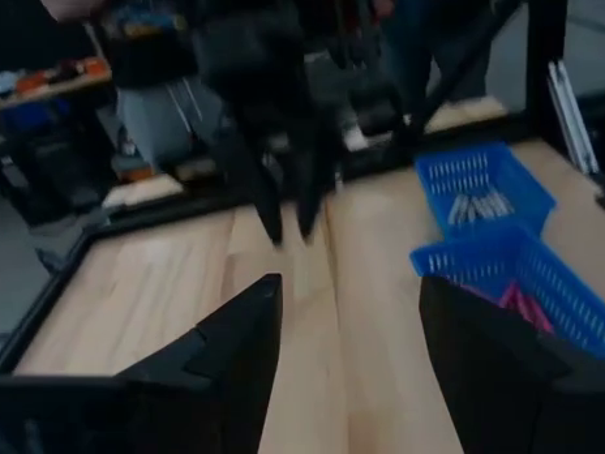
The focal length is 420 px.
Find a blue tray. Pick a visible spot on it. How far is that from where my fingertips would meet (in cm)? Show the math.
Where the fingertips would meet: at (356, 296), depth ≈ 11.0 cm
Blue tray: at (463, 171), depth ≈ 54.6 cm
Forward = object depth - fingertip depth = 54.6 - 11.0 = 43.6 cm
Right of the fingertips ≈ 17.9 cm
Down from the fingertips ≈ -8.5 cm
Distance = sqrt(forward^2 + right^2 + down^2) = sqrt(43.6^2 + 17.9^2 + (-8.5)^2) = 47.9 cm
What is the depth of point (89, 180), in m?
2.614
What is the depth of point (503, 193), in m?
0.532
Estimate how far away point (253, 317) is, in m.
0.078
